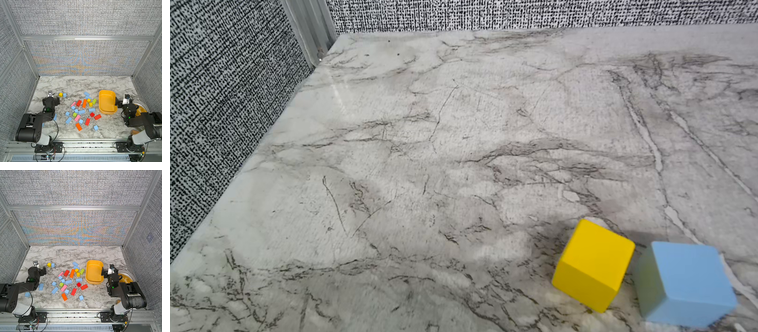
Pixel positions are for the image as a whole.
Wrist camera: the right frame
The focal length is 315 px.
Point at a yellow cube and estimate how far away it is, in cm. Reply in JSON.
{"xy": [593, 264], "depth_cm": 16.2}
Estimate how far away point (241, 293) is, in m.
0.208
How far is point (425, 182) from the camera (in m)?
0.244
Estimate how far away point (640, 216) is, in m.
0.204
